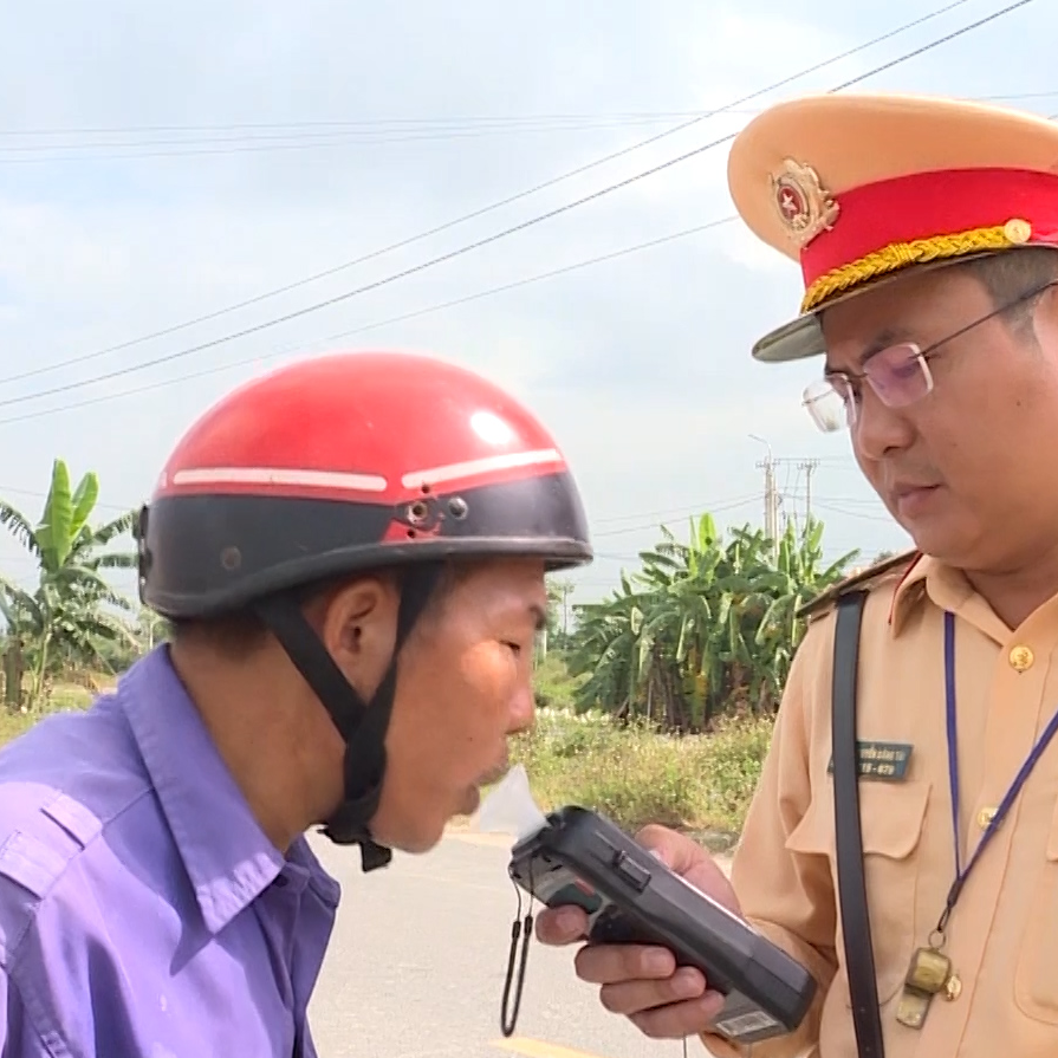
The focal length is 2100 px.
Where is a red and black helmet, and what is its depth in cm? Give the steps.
Pixel: (350, 514)
Edges: (173, 618), (527, 414)
Size in the image = sqrt((527 - 173)^2 + (618 - 414)^2) = 409 px
True size: about 21.9 cm
Distance from the camera = focal length * true size / size in the image = 2100 * 21.9 / 409 = 112.4 cm
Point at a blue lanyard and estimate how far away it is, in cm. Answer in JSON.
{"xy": [1033, 754], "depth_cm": 123.9}
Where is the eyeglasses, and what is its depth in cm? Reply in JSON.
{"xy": [893, 374], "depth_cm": 130.0}
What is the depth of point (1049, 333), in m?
1.268
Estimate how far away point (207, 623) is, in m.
1.140
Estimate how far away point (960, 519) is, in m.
1.294
